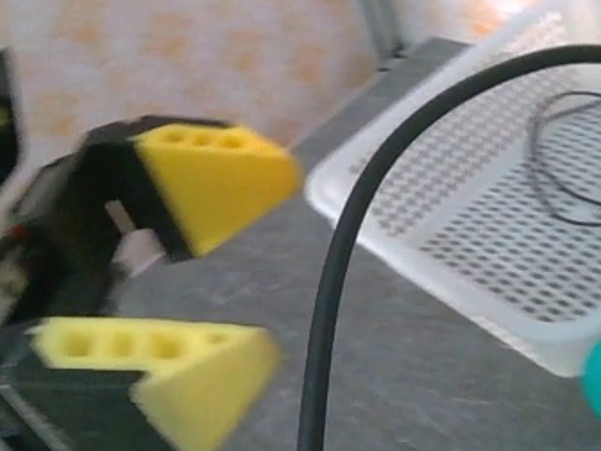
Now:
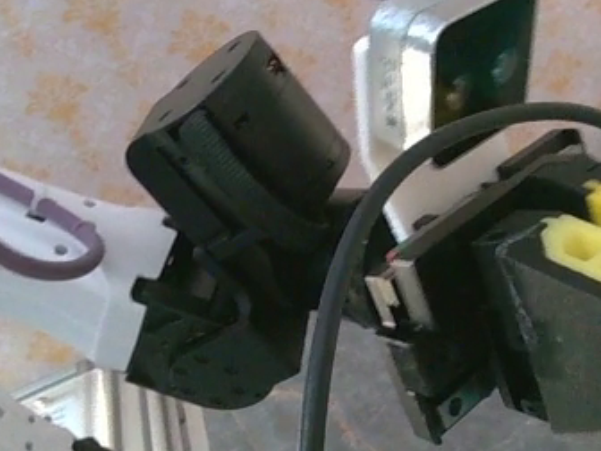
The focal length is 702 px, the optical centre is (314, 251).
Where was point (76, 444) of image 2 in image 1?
out of view
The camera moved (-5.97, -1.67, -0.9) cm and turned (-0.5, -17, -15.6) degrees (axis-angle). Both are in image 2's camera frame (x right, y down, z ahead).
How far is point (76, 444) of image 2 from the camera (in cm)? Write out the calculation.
Match in image 1: out of view, so can't triangulate
Depth: about 47.1 cm
